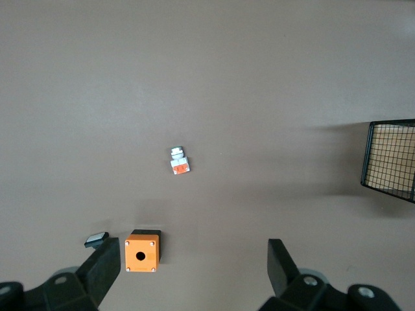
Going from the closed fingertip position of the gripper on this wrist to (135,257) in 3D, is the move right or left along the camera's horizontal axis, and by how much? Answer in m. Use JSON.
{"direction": "left", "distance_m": 0.162}

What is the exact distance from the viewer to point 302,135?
60.7 centimetres

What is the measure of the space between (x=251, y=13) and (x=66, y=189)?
0.613m

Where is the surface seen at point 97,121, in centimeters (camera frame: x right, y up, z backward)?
(-27.0, 8.9, -60.4)

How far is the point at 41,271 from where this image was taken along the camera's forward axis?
648 mm

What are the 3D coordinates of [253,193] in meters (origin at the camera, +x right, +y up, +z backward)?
(0.108, -0.087, -0.623)

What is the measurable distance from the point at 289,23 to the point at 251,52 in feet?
0.356

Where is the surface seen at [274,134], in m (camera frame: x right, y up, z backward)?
(0.157, 0.059, -0.607)

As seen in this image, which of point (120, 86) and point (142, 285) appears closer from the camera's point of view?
point (120, 86)

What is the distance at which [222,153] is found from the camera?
61.3cm

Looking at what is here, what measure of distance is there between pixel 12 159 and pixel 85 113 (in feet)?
0.714

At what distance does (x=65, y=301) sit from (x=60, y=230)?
654 mm

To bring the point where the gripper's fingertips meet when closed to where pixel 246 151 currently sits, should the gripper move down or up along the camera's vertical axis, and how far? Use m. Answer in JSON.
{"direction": "up", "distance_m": 0.079}

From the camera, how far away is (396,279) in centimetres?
64.7

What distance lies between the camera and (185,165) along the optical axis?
23.29 inches

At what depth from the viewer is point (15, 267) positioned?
64.6 cm

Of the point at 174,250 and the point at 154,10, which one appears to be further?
the point at 174,250

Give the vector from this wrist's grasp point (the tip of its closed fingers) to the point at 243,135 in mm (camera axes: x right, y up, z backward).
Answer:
(94, 118, -443)

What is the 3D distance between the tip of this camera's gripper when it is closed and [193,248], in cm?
50.7

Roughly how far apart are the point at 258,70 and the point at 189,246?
465 mm

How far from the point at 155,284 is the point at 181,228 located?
0.170 m

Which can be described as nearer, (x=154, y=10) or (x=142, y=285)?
(x=154, y=10)

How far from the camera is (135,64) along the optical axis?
0.589m

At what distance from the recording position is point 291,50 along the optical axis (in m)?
0.584

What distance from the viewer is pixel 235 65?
58.9 cm
